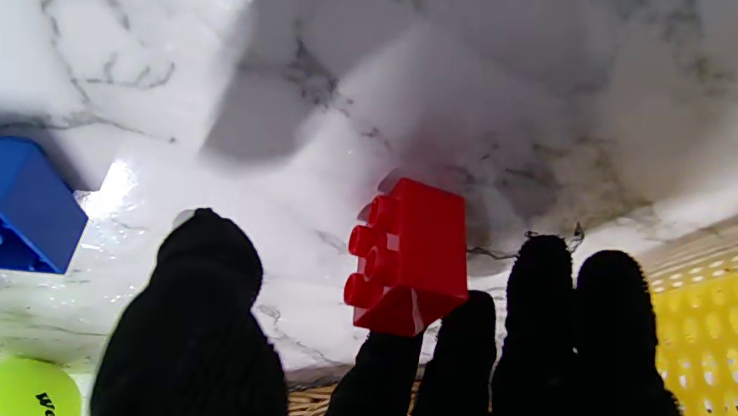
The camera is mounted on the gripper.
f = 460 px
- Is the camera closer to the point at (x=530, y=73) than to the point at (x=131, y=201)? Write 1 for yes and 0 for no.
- 1
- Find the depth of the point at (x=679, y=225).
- 13.0 cm
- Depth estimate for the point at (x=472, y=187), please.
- 12.5 cm
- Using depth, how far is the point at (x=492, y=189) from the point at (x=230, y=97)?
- 6.9 cm
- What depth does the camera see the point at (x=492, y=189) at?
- 12.5 cm
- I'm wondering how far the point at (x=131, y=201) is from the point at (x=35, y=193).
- 2.5 cm
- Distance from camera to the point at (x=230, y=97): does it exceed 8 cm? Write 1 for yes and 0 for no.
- 1
